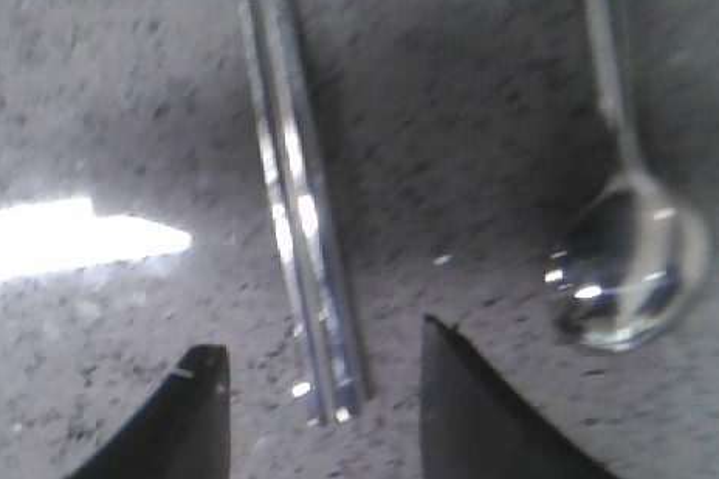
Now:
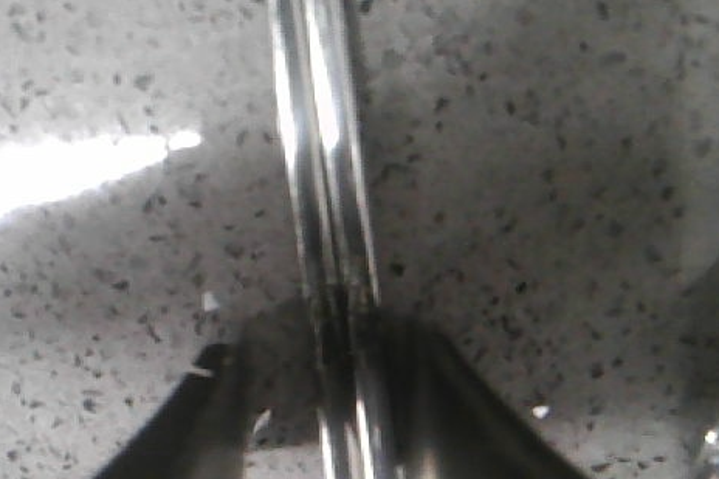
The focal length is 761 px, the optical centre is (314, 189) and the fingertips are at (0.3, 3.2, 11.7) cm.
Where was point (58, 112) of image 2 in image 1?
[98, 48]
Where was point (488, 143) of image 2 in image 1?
[387, 64]
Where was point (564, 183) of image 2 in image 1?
[441, 92]
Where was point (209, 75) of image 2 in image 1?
[198, 20]
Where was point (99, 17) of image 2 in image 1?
out of view
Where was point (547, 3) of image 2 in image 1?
out of view
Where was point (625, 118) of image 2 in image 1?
[477, 46]
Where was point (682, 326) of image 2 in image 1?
[534, 192]
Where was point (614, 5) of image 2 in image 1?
out of view
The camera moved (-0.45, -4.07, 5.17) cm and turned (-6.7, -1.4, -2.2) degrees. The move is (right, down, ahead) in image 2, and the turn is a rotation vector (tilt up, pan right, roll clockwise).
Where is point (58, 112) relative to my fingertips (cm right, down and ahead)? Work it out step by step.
In image 1: (98, 48)
Lens distortion: small
With the camera's turn undone = (98, 48) rotated by (6.7, 1.4, 2.2) degrees = (119, -53)
Disparity in y = -53 - 112 = -165 px
Pixels from centre = -53 - 189 = -242 px
Depth = (focal length × move down - pixels from centre × move ahead) / disparity = (761 × (-4.07) - (-242) × 5.17) / (-165) = (-3097.27 - (-1251.14)) / (-165) = -1846.13 / (-165) = 11.2 cm
Right of the camera = (x - centre x) × depth / focal length = (58 - 314) × 11.2 / 761 = -3.8 cm
Down from the camera = (y - centre y) × depth / focal length = (112 - 189) × 11.2 / 761 = -1.1 cm
Offset = (right, down, depth) - fingertips = (-3.8, -1.1, 11.2) - (0.3, 3.2, 11.7) = (-4.1, -4.3, -0.5) cm
Between the fingers? no
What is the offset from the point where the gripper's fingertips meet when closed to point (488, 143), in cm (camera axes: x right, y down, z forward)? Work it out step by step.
In image 1: (387, 64)
Lens distortion: small
With the camera's turn undone = (387, 64) rotated by (6.7, 1.4, 2.2) degrees = (415, -27)
Disparity in y = -27 - 143 = -170 px
Pixels from centre = -27 - 189 = -216 px
Depth = (focal length × move down - pixels from centre × move ahead) / disparity = (761 × (-4.07) - (-216) × 5.17) / (-170) = (-3097.27 - (-1116.72)) / (-170) = -1980.55 / (-170) = 11.7 cm
Right of the camera = (x - centre x) × depth / focal length = (488 - 314) × 11.7 / 761 = 2.7 cm
Down from the camera = (y - centre y) × depth / focal length = (143 - 189) × 11.7 / 761 = -0.7 cm
Offset = (right, down, depth) - fingertips = (2.7, -0.7, 11.7) - (0.3, 3.2, 11.7) = (2.4, -3.9, 0.0) cm
Between the fingers? no
